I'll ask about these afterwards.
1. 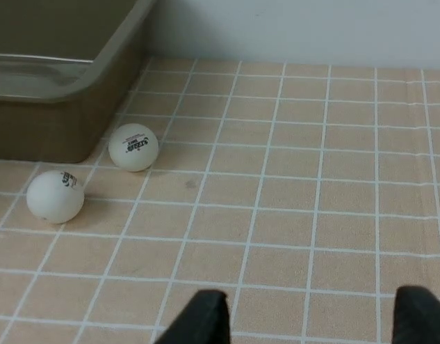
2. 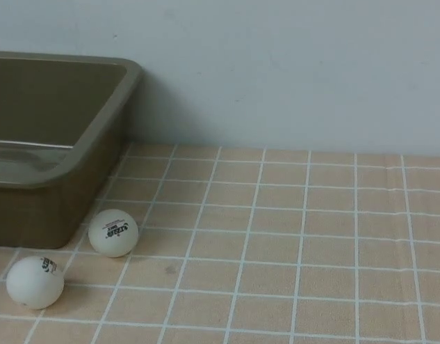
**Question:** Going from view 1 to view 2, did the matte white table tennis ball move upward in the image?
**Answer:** no

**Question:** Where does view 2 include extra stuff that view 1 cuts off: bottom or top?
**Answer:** top

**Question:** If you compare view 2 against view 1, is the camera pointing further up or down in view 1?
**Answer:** down

